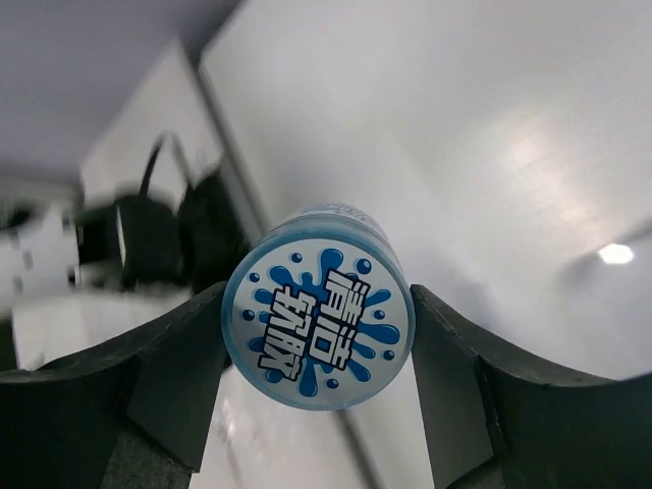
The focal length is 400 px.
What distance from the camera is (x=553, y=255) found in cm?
26.5

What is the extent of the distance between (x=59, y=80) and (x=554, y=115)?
0.557 meters

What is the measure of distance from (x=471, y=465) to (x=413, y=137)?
284mm

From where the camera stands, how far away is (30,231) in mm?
298

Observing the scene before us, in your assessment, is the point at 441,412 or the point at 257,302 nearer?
the point at 441,412

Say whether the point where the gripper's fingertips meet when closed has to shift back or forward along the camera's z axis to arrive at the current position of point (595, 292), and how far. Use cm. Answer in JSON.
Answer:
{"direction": "forward", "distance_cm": 10.1}

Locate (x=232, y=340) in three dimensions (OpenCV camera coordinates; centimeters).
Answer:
(-3.3, 3.2, 12.8)

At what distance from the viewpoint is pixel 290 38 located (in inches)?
16.19

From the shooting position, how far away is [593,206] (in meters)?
0.255

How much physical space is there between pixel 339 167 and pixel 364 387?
261mm

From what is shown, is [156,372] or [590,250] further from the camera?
[590,250]

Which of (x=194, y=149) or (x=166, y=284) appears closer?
(x=166, y=284)

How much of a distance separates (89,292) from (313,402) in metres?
0.251

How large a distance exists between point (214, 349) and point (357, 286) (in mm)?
49

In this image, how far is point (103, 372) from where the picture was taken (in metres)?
0.069

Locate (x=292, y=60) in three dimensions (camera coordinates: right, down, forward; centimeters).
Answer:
(-4.3, -18.5, 40.8)

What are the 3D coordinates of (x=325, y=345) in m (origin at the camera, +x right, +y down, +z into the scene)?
(-0.003, 0.033, 0.127)

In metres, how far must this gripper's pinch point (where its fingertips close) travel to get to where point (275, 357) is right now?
0.030

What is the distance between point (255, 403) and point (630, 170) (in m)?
0.357

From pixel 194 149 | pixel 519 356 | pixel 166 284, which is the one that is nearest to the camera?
pixel 519 356

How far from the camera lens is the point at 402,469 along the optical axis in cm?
30.9

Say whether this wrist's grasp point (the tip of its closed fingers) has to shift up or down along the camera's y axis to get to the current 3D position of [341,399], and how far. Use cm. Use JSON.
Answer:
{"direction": "down", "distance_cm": 3.3}

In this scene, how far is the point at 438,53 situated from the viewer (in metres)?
0.322

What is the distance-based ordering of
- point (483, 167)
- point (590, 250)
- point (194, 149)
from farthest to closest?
point (194, 149)
point (483, 167)
point (590, 250)

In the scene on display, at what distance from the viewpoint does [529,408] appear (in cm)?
5.5

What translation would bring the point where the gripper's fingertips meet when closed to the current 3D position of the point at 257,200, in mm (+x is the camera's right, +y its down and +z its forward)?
(-75, -62, 269)

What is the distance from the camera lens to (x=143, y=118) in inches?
21.51
